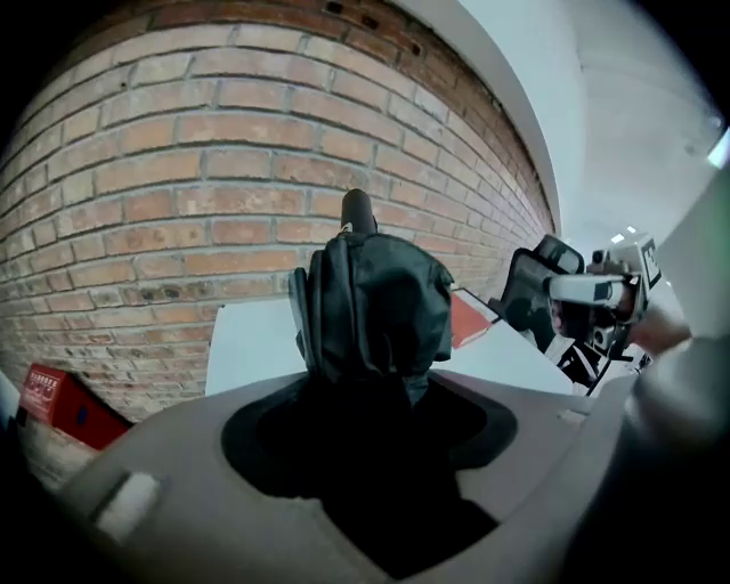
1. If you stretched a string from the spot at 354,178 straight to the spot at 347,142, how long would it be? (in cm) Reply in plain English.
Measured in 3D, the distance from the spot at 354,178 to the spot at 347,142 is 7.3 cm.
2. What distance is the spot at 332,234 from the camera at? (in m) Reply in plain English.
The z-distance from the camera to the spot at 332,234 is 0.365 m.
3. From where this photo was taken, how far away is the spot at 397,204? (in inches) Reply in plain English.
From where the picture was taken, the spot at 397,204 is about 15.7 in away.
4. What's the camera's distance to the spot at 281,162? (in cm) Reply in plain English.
From where the picture was taken, the spot at 281,162 is about 24.0 cm away.
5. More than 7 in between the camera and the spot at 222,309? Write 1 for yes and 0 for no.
1
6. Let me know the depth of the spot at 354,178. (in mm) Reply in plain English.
Relative to the camera, the spot at 354,178 sits at a depth of 316 mm.
